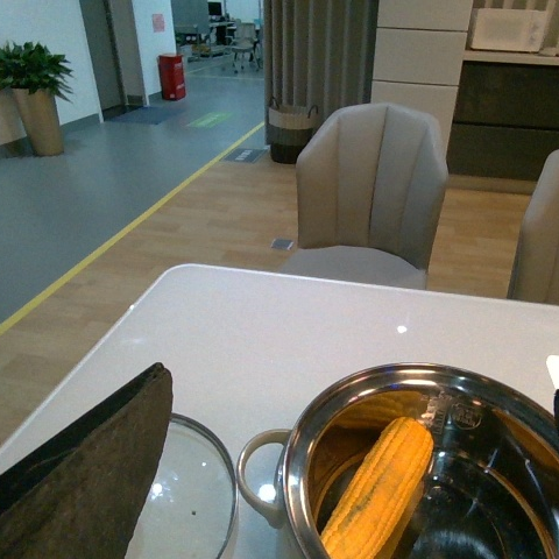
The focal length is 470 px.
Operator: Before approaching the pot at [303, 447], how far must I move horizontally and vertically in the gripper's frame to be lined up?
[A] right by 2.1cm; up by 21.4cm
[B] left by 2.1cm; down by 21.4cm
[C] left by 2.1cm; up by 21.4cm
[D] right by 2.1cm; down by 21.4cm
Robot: B
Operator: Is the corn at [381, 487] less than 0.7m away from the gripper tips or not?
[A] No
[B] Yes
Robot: B
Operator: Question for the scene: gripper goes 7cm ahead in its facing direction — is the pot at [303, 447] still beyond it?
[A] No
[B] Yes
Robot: B
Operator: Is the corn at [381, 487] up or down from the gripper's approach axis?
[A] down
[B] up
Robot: A
